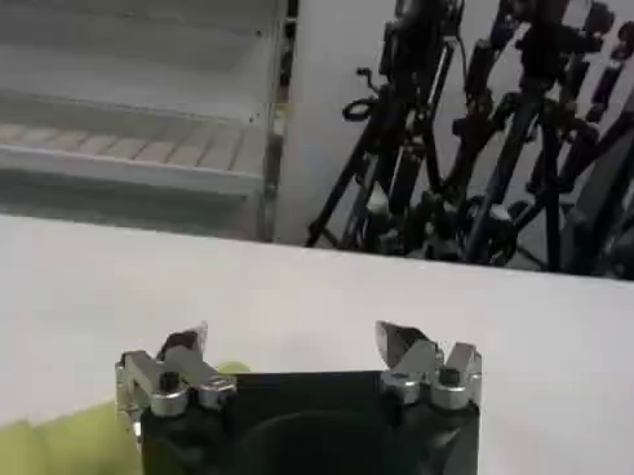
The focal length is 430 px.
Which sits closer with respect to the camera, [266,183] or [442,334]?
[442,334]

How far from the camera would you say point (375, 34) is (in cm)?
108.2

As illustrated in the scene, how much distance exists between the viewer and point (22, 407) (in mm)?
205

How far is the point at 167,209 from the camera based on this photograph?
3.634ft

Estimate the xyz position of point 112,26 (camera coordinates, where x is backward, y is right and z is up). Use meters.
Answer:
(-0.949, -0.468, 0.483)

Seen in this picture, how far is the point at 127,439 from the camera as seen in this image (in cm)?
19.9

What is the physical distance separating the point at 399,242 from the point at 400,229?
3.4cm

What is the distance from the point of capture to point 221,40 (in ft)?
3.209

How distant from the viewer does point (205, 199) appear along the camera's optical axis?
1107 mm

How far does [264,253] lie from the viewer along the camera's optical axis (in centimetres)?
38.2

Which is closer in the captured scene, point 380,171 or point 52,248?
point 52,248

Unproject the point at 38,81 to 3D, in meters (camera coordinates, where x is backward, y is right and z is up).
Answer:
(-0.985, -0.675, 0.376)

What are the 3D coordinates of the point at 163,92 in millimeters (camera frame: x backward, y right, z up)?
(-1017, -374, 352)

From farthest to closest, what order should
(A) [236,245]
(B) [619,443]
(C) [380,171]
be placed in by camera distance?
1. (C) [380,171]
2. (A) [236,245]
3. (B) [619,443]

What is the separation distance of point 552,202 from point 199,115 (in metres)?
0.854

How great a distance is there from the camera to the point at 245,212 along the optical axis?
1121mm

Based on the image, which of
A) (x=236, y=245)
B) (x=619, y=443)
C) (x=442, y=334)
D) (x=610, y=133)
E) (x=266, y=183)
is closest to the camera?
(x=619, y=443)

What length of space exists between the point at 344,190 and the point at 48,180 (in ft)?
2.504

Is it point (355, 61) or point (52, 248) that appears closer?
point (52, 248)

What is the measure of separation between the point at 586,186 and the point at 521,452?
3.402 ft

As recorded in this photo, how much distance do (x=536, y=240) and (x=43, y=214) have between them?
134.5 centimetres

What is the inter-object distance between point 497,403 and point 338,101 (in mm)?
964

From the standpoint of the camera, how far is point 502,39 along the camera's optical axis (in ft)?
2.611
